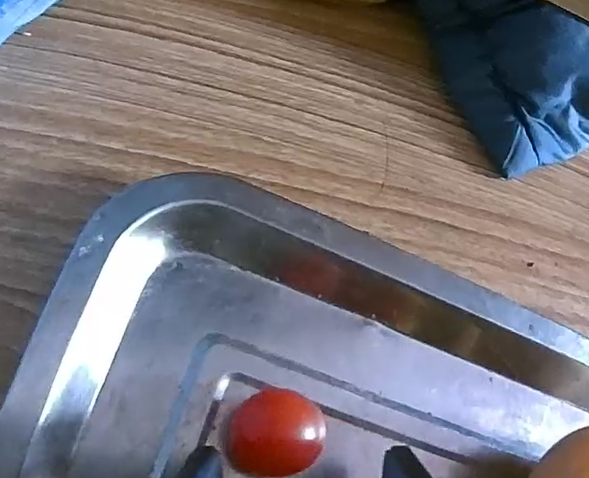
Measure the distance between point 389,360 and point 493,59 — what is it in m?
0.124

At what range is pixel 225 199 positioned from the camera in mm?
185

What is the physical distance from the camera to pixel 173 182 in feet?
0.599

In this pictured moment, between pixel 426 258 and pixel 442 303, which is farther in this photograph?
pixel 426 258

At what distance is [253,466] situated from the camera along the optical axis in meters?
0.162

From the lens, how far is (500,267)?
222mm

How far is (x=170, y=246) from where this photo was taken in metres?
0.185

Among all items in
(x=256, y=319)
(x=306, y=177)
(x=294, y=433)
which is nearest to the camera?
(x=294, y=433)

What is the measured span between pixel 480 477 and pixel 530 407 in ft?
0.102

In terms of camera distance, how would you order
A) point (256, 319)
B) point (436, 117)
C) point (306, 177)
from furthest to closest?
point (436, 117) → point (306, 177) → point (256, 319)

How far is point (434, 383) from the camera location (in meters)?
0.195

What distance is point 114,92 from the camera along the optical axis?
208 millimetres

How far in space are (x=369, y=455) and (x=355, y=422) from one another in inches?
0.44

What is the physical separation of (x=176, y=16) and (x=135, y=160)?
0.066 m

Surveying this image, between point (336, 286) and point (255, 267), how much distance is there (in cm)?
2.6

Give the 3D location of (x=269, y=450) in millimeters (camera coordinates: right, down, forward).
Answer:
(-7, 56, 160)

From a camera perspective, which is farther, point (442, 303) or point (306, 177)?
point (306, 177)

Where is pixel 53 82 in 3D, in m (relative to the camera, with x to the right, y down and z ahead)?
(-0.083, -0.056, 0.204)

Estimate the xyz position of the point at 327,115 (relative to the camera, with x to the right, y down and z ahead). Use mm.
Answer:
(12, -45, 227)

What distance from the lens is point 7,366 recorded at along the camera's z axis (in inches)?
6.47

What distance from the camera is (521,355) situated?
0.650ft

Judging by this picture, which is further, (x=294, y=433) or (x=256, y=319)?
(x=256, y=319)

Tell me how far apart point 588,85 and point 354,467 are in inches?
6.70
